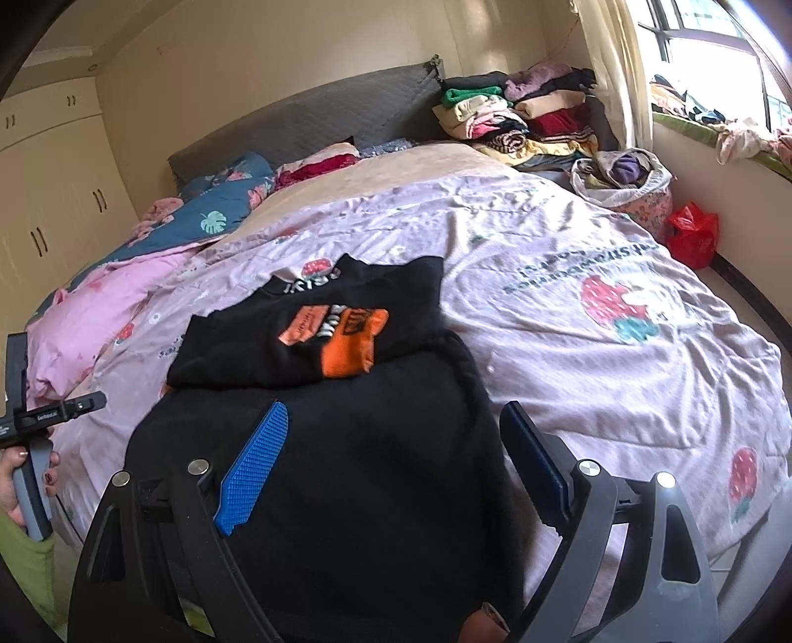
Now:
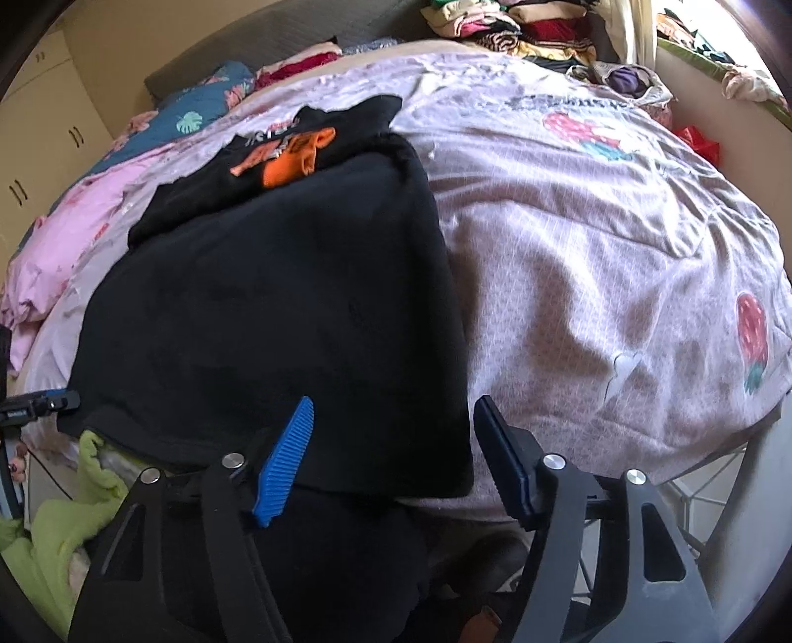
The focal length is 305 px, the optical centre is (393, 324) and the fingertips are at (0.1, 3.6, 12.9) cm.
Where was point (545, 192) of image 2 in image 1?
[589, 418]
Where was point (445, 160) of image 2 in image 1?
[504, 377]
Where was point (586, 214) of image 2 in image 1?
[619, 431]
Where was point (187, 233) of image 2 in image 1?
[242, 408]
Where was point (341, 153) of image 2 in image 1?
[399, 348]
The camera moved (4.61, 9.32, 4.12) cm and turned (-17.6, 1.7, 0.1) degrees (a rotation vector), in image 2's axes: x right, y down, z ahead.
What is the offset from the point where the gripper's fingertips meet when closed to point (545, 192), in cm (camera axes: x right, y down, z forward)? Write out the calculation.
Match in image 1: (589, 418)
Lens distortion: too large to triangulate
Depth by eye ≈ 16.1 cm
Right of the camera ≈ 9.5 cm
Down from the camera ≈ -8.3 cm
From the fingertips = (right, down, depth) - fingertips = (9.5, -8.3, 16.1) - (0.1, 3.6, 12.9) = (9.4, -11.9, 3.2) cm
Is that point where the fingertips would close? no
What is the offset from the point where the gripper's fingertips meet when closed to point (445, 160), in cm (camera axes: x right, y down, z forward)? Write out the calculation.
Match in image 1: (504, 377)
Lens distortion: too large to triangulate
Depth by eye ≈ 20.6 cm
Right of the camera ≈ 4.0 cm
Down from the camera ≈ -12.5 cm
From the fingertips = (right, down, depth) - fingertips = (4.0, -12.5, 20.6) - (0.1, 3.6, 12.9) = (3.9, -16.1, 7.7) cm
Is that point where the fingertips would close? no
